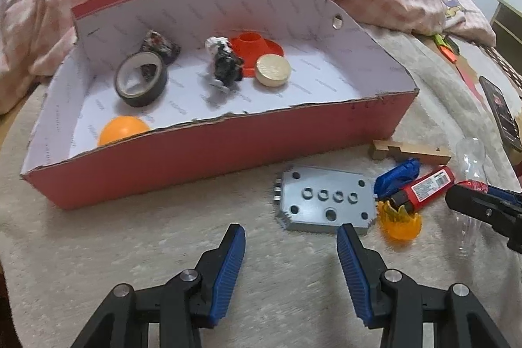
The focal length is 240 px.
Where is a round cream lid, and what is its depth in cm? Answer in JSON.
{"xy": [273, 71], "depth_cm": 19.2}
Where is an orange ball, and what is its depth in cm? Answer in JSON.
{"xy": [123, 131], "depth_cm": 11.5}
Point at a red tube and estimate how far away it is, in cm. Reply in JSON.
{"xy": [427, 189], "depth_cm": 15.9}
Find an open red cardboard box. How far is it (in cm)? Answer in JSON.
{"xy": [222, 156], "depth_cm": 13.5}
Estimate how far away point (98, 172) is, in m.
0.10
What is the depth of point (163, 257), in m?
0.12
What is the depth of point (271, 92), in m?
0.20
